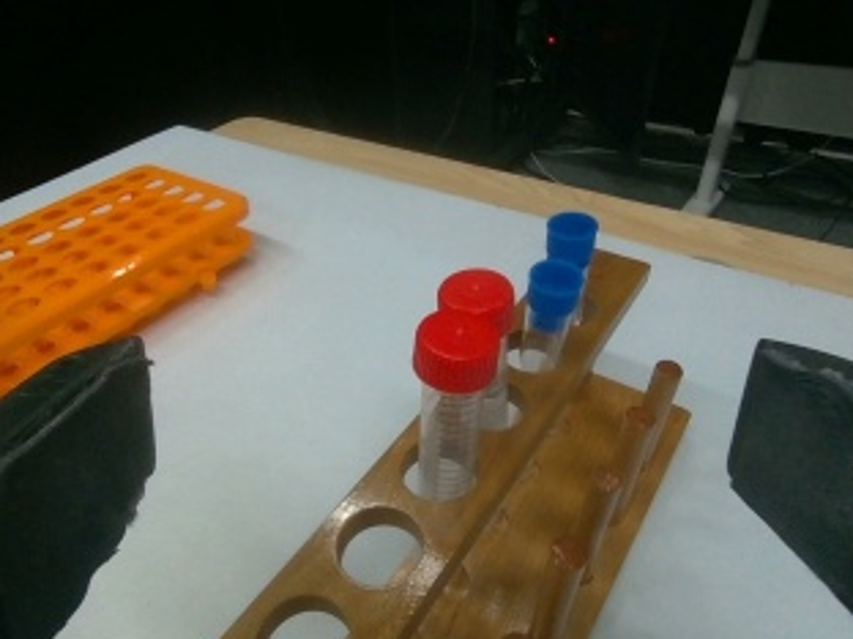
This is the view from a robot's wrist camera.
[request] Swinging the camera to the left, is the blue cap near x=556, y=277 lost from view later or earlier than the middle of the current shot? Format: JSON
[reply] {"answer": "earlier"}
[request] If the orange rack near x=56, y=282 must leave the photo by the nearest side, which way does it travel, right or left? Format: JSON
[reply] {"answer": "left"}
